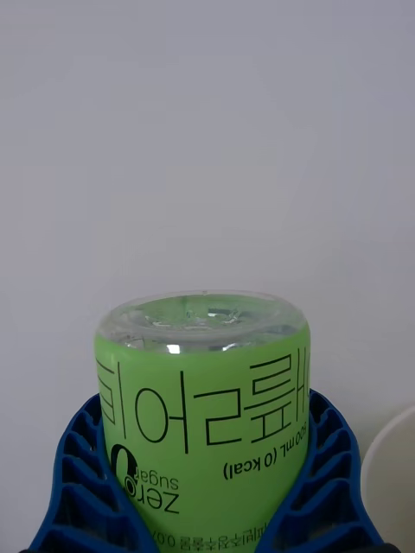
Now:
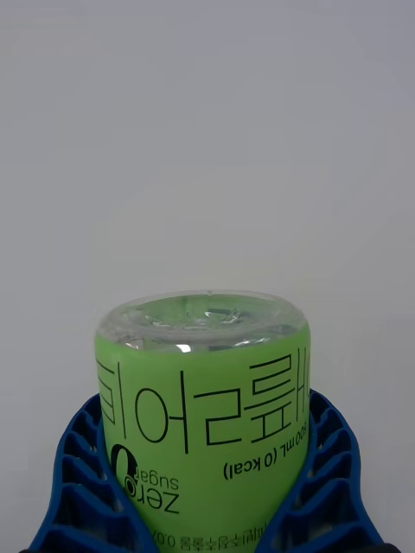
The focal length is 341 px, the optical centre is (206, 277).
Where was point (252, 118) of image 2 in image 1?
out of view
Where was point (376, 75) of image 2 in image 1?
out of view
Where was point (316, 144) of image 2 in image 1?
out of view
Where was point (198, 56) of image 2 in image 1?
out of view
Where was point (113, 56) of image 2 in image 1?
out of view
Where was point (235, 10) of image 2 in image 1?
out of view
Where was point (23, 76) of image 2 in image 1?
out of view
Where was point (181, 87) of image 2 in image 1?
out of view
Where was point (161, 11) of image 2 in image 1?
out of view
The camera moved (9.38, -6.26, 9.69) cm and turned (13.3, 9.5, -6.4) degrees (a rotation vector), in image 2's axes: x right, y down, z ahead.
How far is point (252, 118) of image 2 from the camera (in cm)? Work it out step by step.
Same point in image 1: out of view, so can't triangulate
Depth: about 29.9 cm
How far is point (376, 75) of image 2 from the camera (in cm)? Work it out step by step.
Same point in image 1: out of view, so can't triangulate
Depth: about 29.8 cm
